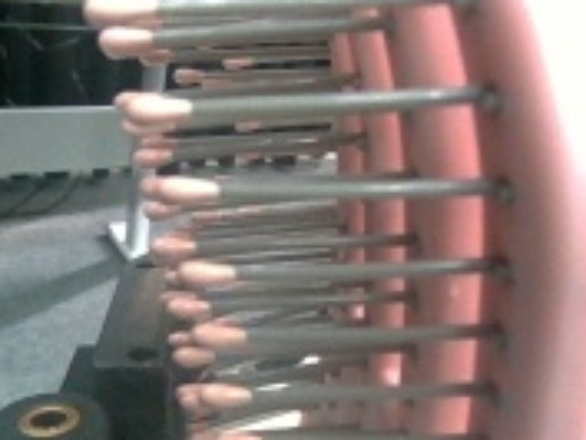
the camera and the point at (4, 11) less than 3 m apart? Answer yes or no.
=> yes
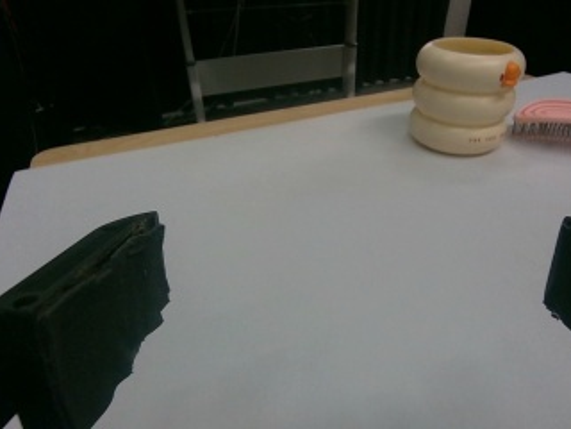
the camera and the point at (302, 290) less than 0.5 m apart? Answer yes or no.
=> yes
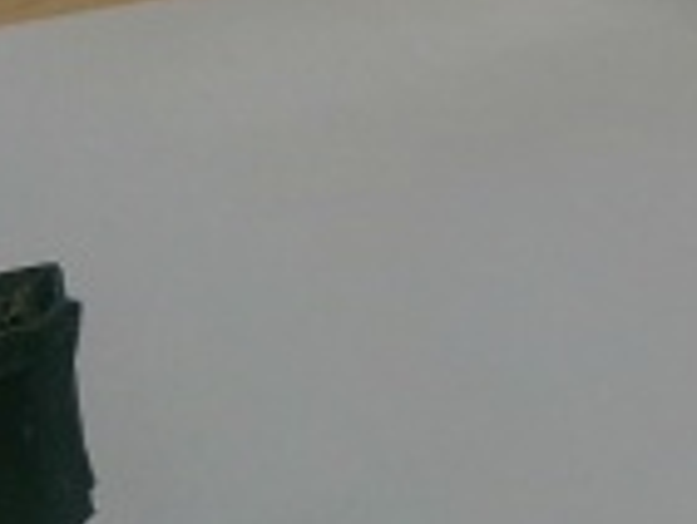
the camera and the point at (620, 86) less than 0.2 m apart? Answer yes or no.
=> no
